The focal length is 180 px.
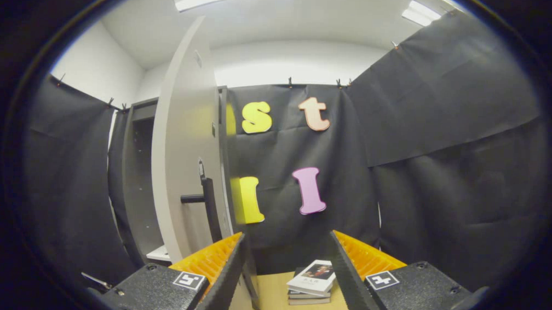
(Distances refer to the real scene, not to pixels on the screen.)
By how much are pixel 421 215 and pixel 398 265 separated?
81.9 centimetres

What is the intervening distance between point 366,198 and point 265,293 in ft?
2.584

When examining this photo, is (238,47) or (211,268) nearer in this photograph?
(211,268)

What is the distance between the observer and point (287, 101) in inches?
44.47

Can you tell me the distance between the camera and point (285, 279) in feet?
2.313

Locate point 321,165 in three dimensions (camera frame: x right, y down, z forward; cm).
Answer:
(25.6, 6.5, 95.2)

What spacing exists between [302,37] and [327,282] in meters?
2.552

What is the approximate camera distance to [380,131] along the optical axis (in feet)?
2.773

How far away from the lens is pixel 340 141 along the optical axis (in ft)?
3.308

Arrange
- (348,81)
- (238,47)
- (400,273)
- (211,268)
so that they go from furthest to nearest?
1. (238,47)
2. (348,81)
3. (211,268)
4. (400,273)

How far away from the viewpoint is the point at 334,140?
1.000 metres

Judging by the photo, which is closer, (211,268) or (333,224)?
(211,268)

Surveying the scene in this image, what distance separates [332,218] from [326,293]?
505 millimetres

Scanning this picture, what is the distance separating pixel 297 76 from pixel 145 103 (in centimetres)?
109.2

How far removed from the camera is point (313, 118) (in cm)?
105.9

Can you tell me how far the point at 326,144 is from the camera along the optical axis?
3.258 feet

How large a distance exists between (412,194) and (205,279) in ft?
2.971

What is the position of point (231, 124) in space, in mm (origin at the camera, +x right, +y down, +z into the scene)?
(-165, -131, 632)

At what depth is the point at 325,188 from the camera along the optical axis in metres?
0.918

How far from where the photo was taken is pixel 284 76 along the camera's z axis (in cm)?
121.8

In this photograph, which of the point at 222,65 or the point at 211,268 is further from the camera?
the point at 222,65

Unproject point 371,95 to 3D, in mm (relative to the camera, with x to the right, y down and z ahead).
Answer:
(569, -422, 901)

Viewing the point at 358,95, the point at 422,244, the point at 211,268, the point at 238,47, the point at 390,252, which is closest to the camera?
the point at 211,268
